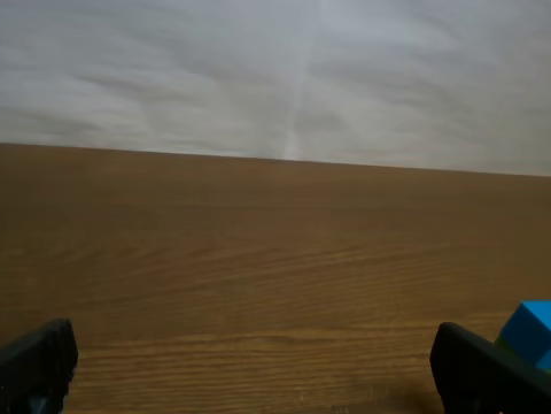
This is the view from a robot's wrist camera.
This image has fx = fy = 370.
Q1. Measure how far the blue block located at 546,335 is from the gripper's fingertips. (in millimeters) A rough figure will do.
A1. roughly 222 mm

